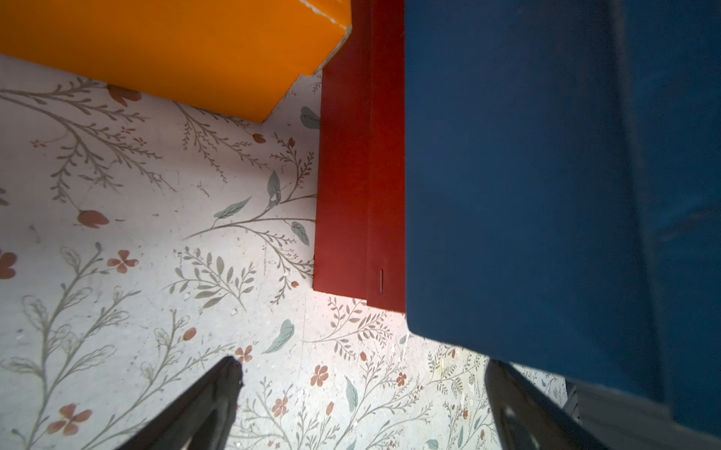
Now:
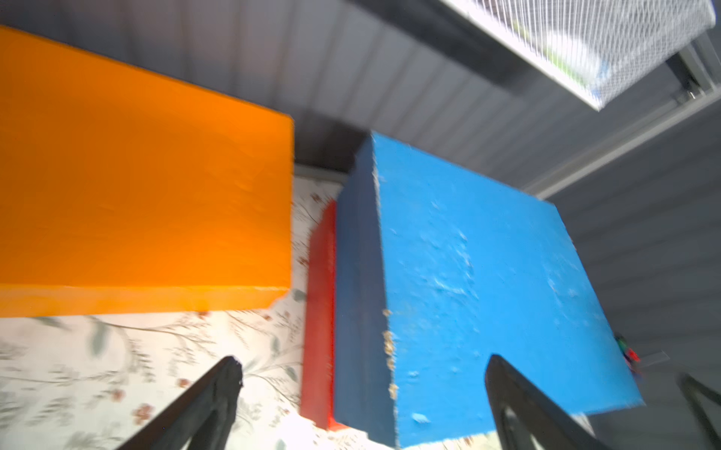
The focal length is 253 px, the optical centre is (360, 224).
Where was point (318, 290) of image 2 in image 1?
[366, 93]
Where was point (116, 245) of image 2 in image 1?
out of view
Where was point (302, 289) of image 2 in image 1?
[314, 110]
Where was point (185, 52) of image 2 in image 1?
out of view
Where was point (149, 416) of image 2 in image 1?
[9, 274]
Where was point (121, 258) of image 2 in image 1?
out of view
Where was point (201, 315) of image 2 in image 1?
[118, 96]
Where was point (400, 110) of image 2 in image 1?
out of view
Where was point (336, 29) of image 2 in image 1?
out of view
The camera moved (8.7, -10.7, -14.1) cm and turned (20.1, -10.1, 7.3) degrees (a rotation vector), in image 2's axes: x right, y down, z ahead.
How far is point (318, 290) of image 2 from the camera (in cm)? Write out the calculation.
Same point in image 1: (366, 93)
Lens distortion: small, but non-square pixels can throw off triangulation
Depth by eye: about 34.0 cm
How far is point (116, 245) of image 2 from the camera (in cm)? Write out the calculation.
Same point in image 1: out of view, so can't triangulate
Depth by eye: about 22.5 cm
